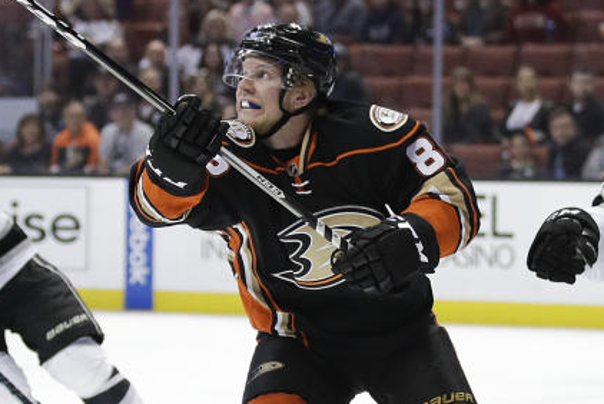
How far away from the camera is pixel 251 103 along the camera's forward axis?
22.3 ft

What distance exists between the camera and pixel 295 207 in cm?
672

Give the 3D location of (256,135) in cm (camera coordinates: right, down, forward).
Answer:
(-9, -13, 694)

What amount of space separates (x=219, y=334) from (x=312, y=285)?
12352mm

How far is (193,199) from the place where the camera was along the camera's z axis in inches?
262

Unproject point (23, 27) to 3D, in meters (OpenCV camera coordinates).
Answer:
(-1.69, -1.06, 22.00)

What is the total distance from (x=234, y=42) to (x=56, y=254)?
1.86m

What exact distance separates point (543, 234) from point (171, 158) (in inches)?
36.3

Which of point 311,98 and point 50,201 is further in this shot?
point 50,201

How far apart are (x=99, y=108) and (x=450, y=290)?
9.20ft

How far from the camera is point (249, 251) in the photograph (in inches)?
274

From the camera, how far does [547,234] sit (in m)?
7.05

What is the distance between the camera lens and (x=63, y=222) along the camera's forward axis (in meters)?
22.2

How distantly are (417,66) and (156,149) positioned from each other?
1471cm

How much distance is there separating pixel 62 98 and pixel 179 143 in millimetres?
15701

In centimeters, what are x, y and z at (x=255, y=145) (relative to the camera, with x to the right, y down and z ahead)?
(-9, -11, 693)

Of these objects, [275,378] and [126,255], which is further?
[126,255]

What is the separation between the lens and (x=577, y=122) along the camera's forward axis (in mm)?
20110

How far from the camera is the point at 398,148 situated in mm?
6879

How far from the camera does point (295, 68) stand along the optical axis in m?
6.75
